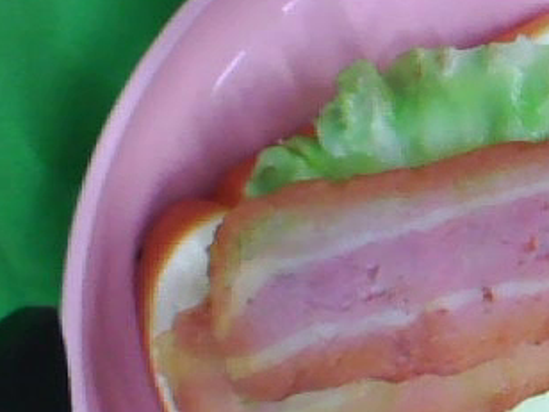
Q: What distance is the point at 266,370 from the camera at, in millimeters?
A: About 182 millimeters.
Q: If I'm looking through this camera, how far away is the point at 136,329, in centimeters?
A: Its depth is about 19.5 centimeters.
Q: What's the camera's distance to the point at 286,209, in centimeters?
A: I'd estimate 18.1 centimeters.
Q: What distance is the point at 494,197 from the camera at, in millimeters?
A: 187 millimeters, roughly.
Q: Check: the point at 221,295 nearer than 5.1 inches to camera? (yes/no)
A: No.
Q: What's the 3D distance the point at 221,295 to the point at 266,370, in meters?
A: Roughly 0.018 meters.
